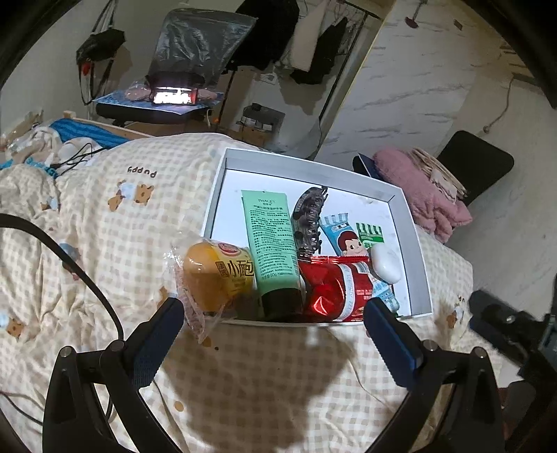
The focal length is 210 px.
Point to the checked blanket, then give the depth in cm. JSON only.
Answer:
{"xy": [104, 223], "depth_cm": 21.5}

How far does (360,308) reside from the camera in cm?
17.4

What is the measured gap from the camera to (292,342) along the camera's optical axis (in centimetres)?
18.9

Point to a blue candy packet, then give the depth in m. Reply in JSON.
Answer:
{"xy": [343, 237], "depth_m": 0.242}

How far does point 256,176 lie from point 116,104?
0.694m

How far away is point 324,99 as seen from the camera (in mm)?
1334

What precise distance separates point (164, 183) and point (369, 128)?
3.859 feet

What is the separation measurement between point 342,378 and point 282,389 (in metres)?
0.063

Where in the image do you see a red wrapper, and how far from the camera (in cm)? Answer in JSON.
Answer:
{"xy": [334, 289], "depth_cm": 17.6}

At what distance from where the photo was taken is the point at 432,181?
56.2cm

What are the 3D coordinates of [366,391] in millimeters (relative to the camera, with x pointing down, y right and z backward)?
(162, 98, -167)

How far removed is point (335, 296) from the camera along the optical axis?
0.572 feet

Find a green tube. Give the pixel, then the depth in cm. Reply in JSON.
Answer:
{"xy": [272, 237], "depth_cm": 19.8}

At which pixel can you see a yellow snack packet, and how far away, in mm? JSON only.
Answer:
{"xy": [218, 275], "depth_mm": 140}

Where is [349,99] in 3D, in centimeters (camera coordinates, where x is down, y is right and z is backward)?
(-75.3, 41.9, -94.2)

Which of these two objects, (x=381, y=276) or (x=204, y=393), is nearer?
(x=204, y=393)

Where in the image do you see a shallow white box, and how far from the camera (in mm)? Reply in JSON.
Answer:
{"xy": [416, 244], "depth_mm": 244}

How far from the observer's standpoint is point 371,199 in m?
0.306

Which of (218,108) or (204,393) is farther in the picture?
(218,108)

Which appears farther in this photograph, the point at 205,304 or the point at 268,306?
the point at 268,306

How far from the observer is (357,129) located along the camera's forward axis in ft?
3.425

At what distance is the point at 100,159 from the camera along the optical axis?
0.825ft

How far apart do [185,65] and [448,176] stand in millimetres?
1243
